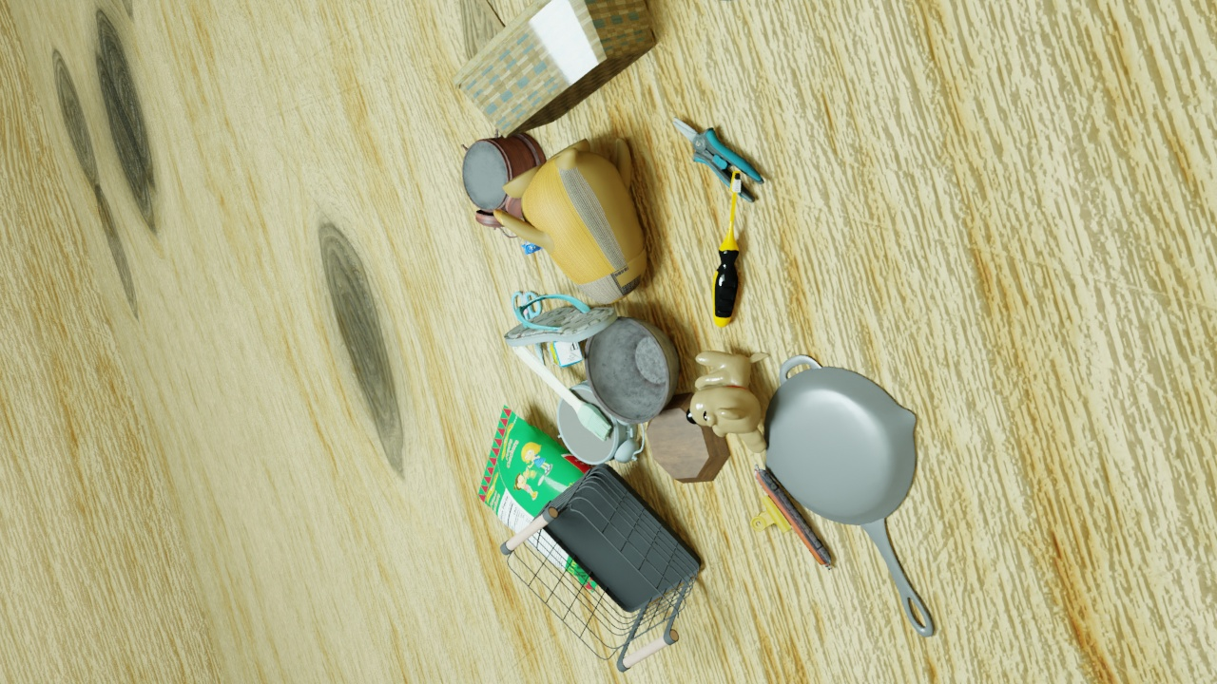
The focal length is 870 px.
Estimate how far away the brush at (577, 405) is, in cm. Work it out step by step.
Edges: (512, 347), (608, 434)
Actual size parallel to the image plane ≈ 18.7 cm
Size in the image = √((608 − 512)² + (434 − 347)²) = 130 px
Distance = focal length × actual size ÷ size in the image = 870 × 18.7 ÷ 130 = 125.1 cm
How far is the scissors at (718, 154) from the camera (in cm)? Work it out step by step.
Edges: (673, 120), (755, 198)
Actual size parallel to the image plane ≈ 13.5 cm
Size in the image = √((755 − 673)² + (198 − 120)²) = 113 px
Distance = focal length × actual size ÷ size in the image = 870 × 13.5 ÷ 113 = 103.9 cm
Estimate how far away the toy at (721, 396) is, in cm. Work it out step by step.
Edges: (756, 353), (756, 453)
Actual size parallel to the image plane ≈ 12.3 cm
Size in the image = 453 − 353 = 100 px
Distance = focal length × actual size ÷ size in the image = 870 × 12.3 ÷ 100 = 107.0 cm
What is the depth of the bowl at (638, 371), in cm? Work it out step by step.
Edges: (632, 317), (632, 424)
Actual size parallel to the image plane ≈ 14.2 cm
Size in the image = 424 − 317 = 107 px
Distance = focal length × actual size ÷ size in the image = 870 × 14.2 ÷ 107 = 115.5 cm
